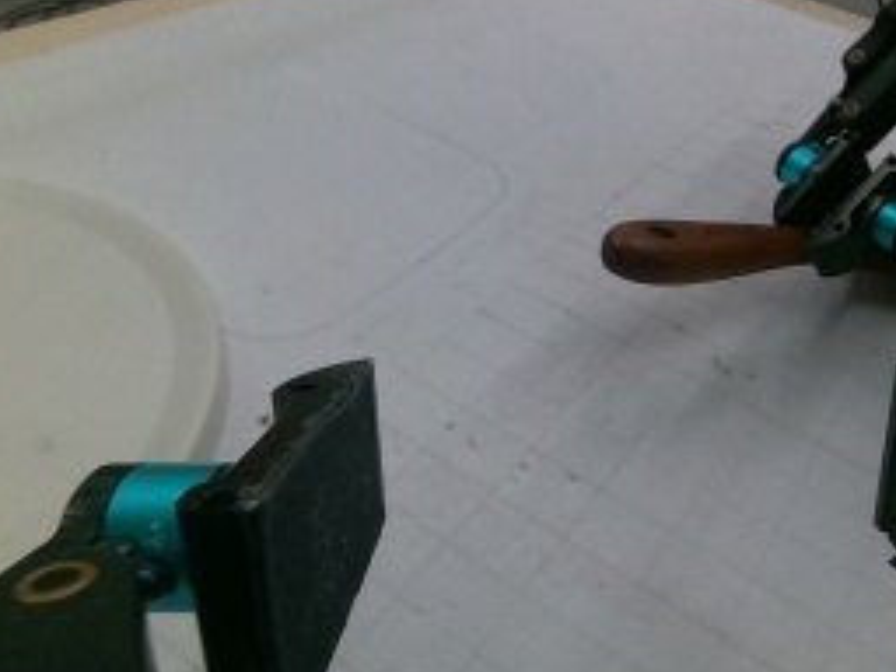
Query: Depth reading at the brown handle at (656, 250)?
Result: Depth: 0.213 m.
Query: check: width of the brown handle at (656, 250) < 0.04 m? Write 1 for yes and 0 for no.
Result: 1
